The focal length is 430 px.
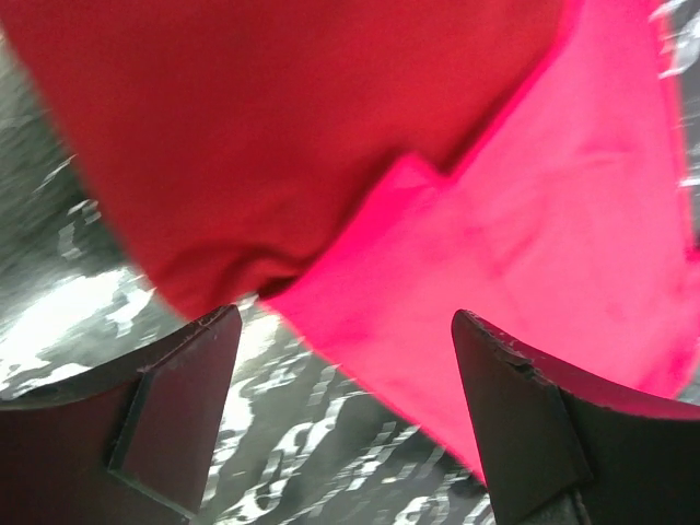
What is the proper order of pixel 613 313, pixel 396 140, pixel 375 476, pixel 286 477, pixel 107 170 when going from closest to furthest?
pixel 107 170 → pixel 396 140 → pixel 286 477 → pixel 375 476 → pixel 613 313

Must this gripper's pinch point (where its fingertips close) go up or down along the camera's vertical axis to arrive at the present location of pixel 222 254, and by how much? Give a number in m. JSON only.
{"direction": "up", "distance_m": 0.024}

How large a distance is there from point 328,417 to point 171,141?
189 millimetres

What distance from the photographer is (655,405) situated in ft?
0.236

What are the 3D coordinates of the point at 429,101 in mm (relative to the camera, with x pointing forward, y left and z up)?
(208, -38, 81)

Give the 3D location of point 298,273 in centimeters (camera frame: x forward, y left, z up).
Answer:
(20.0, 2.5, -0.4)

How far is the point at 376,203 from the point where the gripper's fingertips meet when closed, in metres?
0.080

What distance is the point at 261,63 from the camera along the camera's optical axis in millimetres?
168

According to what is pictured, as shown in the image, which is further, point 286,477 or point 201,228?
point 286,477

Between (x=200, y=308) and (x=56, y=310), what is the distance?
0.058 metres

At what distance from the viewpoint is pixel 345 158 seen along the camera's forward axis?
0.631 ft

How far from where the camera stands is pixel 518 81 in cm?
23.3

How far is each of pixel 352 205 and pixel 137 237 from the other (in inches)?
3.69

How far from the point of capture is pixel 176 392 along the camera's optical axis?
0.315 feet

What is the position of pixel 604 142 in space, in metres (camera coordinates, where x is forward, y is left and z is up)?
(0.315, -0.189, 0.092)

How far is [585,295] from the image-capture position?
0.378 metres

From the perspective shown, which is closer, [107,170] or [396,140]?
[107,170]

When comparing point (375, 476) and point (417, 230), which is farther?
point (375, 476)

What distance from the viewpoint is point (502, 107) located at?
0.234m

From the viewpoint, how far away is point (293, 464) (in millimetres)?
271

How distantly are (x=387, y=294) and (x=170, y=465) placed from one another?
175 mm

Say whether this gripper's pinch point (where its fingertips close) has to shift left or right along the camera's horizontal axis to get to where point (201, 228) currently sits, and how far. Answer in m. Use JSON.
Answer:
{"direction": "left", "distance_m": 0.059}

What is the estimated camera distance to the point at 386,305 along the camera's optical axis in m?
0.257

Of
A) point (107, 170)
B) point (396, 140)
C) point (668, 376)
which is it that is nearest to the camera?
point (107, 170)

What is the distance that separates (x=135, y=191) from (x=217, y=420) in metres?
0.094

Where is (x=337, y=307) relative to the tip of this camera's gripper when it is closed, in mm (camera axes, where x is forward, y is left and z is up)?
(88, 6, -4)

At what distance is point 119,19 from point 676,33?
372 mm
